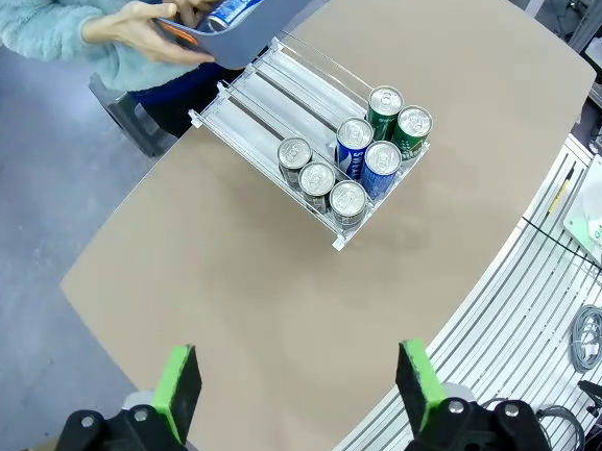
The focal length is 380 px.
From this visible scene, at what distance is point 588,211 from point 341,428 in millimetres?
730

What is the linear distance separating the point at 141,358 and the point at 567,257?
92.5 cm

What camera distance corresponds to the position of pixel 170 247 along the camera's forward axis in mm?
654

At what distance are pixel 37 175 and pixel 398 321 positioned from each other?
2.006m

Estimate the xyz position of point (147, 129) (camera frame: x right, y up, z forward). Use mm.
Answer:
(-733, 462, 1661)

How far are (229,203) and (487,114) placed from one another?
0.528 m

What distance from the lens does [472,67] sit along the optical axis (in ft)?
2.231

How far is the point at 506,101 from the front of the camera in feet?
2.165

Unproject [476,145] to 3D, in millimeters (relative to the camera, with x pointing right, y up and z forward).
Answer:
(330, 152, 646)

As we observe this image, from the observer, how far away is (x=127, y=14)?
41.6cm

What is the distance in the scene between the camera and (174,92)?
0.798 meters

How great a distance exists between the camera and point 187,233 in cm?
65.6

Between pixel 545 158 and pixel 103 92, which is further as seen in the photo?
pixel 103 92

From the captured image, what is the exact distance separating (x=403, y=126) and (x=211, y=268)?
1.290 feet

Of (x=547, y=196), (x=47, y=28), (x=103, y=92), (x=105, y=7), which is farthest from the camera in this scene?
(x=103, y=92)

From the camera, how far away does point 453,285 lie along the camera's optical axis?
0.600 m

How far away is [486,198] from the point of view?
62.5 centimetres

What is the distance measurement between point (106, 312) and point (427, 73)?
0.783 meters

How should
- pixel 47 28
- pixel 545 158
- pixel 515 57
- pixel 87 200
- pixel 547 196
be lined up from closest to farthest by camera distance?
1. pixel 47 28
2. pixel 545 158
3. pixel 515 57
4. pixel 547 196
5. pixel 87 200

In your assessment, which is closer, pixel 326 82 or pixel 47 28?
pixel 47 28

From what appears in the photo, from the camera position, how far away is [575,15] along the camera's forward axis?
5.681ft

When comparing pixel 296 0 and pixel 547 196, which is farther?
pixel 547 196

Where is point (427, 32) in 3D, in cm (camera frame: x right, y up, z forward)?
(27.1, 41.6, 70.4)
